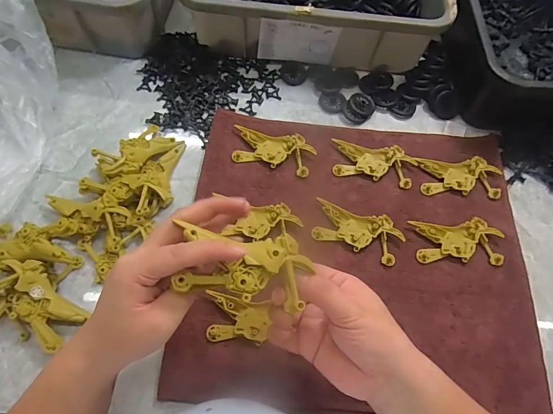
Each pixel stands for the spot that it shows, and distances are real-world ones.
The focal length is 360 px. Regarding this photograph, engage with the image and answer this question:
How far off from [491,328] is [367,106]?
1.026ft

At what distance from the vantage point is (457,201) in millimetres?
456

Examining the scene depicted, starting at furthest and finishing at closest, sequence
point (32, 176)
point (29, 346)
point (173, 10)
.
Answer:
point (173, 10) → point (32, 176) → point (29, 346)

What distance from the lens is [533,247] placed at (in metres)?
0.45

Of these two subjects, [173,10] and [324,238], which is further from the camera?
[173,10]

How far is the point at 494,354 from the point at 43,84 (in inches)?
23.78

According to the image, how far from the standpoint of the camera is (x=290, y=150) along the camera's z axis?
1.515 feet

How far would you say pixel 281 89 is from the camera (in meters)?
0.52

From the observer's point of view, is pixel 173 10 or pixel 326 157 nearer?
pixel 326 157

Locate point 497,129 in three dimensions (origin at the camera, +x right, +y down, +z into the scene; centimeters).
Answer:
(30.6, -10.7, 50.2)

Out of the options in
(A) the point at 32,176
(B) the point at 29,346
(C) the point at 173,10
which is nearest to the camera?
(B) the point at 29,346

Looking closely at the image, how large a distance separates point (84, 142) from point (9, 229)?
0.13 metres

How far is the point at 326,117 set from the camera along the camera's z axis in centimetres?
50.9

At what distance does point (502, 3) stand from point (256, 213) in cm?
55.4

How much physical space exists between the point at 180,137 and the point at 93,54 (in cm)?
19.2

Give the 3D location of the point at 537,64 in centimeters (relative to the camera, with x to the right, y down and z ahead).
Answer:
(40.5, -22.0, 56.2)

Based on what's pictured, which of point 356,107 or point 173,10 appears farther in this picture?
point 173,10

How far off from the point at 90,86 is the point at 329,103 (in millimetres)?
336

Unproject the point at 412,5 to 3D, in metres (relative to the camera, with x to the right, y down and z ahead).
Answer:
(0.206, -0.304, 0.548)

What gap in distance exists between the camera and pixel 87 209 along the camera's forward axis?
0.40 m

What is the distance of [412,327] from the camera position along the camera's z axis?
388mm

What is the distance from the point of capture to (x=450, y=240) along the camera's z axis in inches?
16.63

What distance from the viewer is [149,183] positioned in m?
0.40
